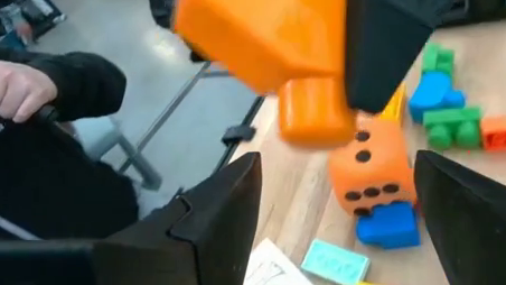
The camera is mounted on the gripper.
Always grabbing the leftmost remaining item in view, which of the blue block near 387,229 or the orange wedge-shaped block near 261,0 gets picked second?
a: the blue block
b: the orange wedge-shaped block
a
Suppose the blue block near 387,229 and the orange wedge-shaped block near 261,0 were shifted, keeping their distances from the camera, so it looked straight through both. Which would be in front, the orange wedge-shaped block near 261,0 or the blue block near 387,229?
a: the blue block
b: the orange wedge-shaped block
b
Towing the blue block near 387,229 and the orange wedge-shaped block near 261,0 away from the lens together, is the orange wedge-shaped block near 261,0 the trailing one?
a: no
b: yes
b
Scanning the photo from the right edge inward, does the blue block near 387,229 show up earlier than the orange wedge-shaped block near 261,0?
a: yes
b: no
a
